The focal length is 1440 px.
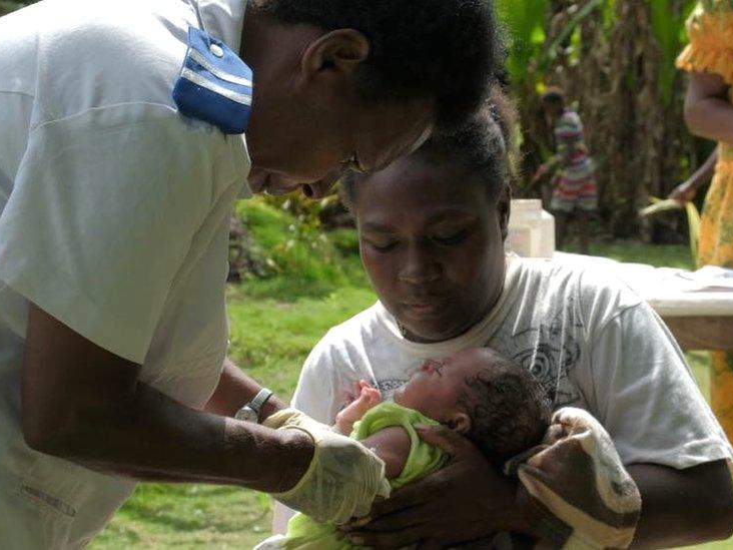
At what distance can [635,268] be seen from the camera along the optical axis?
448cm

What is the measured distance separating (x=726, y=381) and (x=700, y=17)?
1217mm

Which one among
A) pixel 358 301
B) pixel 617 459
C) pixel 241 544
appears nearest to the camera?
pixel 617 459

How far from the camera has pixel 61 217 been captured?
166 centimetres

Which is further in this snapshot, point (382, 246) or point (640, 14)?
point (640, 14)

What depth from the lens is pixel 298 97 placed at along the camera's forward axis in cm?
189

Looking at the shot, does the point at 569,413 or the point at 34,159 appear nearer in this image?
the point at 34,159

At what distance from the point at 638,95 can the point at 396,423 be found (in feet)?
35.7

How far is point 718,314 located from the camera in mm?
3948

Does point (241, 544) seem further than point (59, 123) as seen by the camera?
Yes

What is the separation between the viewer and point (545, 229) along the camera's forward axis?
413 centimetres

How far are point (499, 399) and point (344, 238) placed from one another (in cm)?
959

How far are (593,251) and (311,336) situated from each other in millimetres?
4574

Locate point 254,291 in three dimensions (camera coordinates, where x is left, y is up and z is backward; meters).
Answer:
(0.75, -0.11, -9.73)

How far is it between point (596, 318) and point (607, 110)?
10.9 metres

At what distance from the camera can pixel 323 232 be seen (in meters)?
12.0

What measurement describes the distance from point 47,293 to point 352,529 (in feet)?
3.09

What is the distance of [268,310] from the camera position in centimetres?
911

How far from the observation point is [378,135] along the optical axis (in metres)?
1.98

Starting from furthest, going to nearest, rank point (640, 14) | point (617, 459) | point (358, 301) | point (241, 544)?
point (640, 14), point (358, 301), point (241, 544), point (617, 459)

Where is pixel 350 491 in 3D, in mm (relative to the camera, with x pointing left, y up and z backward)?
(22, -313, -2086)

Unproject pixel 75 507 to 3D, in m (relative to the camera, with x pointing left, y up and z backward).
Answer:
(0.41, -0.32, -2.01)

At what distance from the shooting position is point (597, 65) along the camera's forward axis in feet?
43.3
